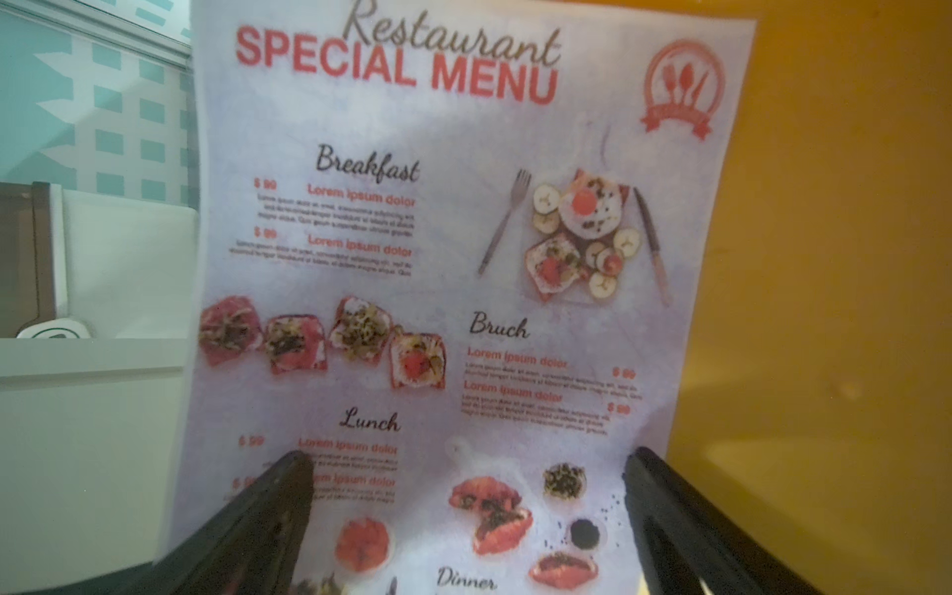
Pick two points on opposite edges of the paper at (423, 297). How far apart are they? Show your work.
Real span ~ 13.7 cm
Endpoints: (200, 286), (691, 311)
Span in pixels = sqrt((691 - 200)**2 + (311 - 286)**2) = 492 px
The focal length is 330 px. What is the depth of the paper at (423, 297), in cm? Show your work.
Distance = focal length * real span / span in pixels = 330 * 13.7 / 492 = 9.2 cm
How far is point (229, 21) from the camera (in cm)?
8.4
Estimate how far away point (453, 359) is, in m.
0.097
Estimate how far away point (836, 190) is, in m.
0.075
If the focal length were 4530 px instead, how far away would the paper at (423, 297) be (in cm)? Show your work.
Distance = focal length * real span / span in pixels = 4530 * 13.7 / 492 = 126.1 cm
